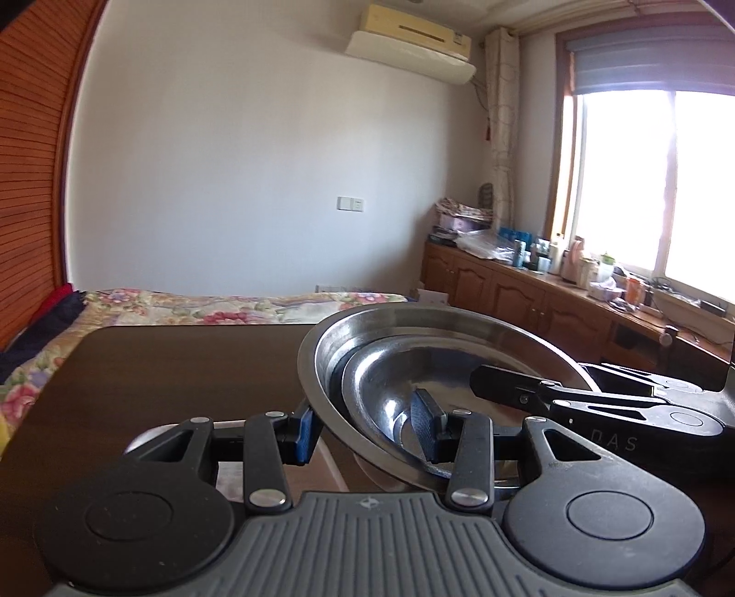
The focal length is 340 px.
**Question:** How far away from the viewer does the surface at (515, 211) sit (m)? Number only.
**Answer:** 2.07

**Question:** Looking at this photo, what's the depth of the surface at (325, 87) (m)? Number only.
**Answer:** 1.82

**Question:** depth of the surface at (565, 264)
Measure in m. Number only.
**Answer:** 1.55

**Question:** I need to know which of the surface at (462, 215) and the surface at (384, 298) is farther from the camera.
**Answer:** surface at (462, 215)

**Question:** I want to know how far the surface at (624, 424) is from the camera. Measure in m. Number only.
**Answer:** 0.11

**Question:** How far into the scene is the surface at (538, 80), counting from the camera (m)? Number only.
**Answer:** 1.66

